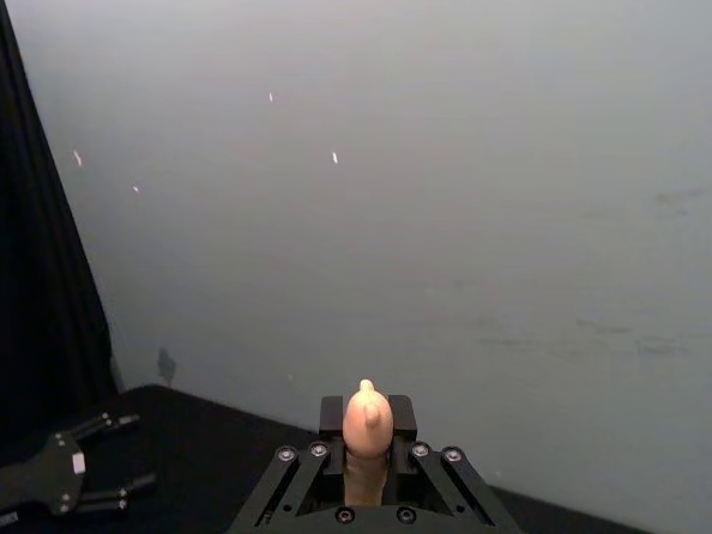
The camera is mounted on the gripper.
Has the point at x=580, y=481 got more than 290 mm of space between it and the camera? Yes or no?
yes
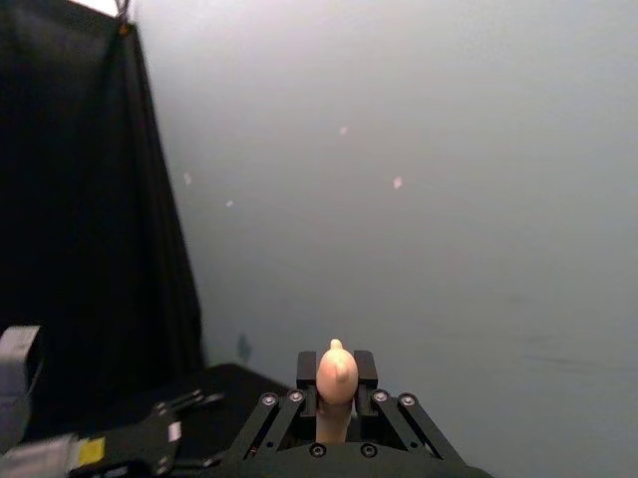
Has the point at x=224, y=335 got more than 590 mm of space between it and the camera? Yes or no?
yes
